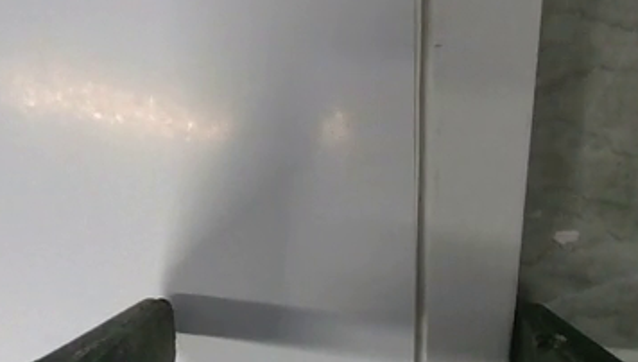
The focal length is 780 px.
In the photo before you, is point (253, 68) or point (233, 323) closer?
point (253, 68)

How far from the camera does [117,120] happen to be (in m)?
0.144

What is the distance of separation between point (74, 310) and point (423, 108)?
0.084m

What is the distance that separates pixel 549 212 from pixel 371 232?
0.032 m

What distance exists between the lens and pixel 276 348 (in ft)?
0.512

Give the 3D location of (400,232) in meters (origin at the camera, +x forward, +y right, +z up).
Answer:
(0.142, 0.015, -0.009)

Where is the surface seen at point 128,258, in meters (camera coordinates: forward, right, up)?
(0.154, -0.037, -0.015)

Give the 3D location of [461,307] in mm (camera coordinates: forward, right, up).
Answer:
(146, 27, -24)

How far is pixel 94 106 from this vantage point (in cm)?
14.4

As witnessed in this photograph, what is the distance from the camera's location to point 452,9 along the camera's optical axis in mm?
125

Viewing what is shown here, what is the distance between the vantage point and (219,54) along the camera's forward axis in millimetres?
135

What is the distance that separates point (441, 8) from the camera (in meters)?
0.125

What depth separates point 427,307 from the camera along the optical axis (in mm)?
147

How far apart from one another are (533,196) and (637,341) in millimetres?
38

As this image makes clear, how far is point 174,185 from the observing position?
146mm

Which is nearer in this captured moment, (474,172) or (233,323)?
(474,172)

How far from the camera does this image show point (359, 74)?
13.2 cm
